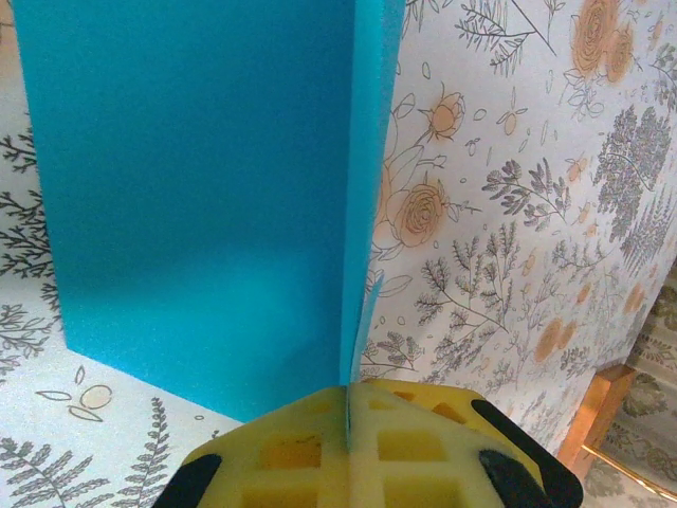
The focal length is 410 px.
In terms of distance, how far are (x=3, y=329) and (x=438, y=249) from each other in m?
0.151

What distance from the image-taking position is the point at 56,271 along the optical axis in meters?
0.091

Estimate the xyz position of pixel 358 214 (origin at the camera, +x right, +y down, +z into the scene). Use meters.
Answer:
(0.005, -0.014, 0.140)

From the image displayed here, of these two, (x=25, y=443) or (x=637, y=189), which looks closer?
(x=25, y=443)

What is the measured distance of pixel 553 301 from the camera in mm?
302

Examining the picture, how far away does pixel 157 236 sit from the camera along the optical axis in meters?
0.100

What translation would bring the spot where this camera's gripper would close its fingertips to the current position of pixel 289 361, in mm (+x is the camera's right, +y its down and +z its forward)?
(-20, 2, 48)

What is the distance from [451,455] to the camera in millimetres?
63

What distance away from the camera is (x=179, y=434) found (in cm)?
12.8

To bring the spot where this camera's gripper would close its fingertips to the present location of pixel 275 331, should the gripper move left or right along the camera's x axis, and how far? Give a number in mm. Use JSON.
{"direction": "left", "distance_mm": 23}

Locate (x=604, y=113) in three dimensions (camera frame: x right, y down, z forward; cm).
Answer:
(15.9, -8.6, 24.8)

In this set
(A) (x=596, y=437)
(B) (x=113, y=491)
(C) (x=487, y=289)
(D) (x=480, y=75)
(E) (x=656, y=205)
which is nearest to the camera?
(B) (x=113, y=491)

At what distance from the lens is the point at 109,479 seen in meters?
0.118

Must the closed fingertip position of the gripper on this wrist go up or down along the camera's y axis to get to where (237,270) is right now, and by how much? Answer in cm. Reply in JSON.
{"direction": "up", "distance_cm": 3.0}

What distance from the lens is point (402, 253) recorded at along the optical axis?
168 millimetres

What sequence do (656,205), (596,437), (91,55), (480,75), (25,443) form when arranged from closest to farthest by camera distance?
1. (91,55)
2. (25,443)
3. (480,75)
4. (656,205)
5. (596,437)

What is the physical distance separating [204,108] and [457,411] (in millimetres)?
115

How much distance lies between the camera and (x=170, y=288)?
108 millimetres

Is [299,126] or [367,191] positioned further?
[367,191]

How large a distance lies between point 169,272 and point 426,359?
0.145 metres

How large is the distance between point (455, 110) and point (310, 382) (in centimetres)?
11.6

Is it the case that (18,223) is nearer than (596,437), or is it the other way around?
(18,223)

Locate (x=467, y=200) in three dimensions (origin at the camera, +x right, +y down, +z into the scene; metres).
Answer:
(0.056, -0.024, 0.185)

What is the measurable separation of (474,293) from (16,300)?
19.3 cm

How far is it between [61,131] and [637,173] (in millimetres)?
383

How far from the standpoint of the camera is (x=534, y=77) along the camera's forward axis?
7.35 inches

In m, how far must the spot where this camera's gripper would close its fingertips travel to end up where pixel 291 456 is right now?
0.024
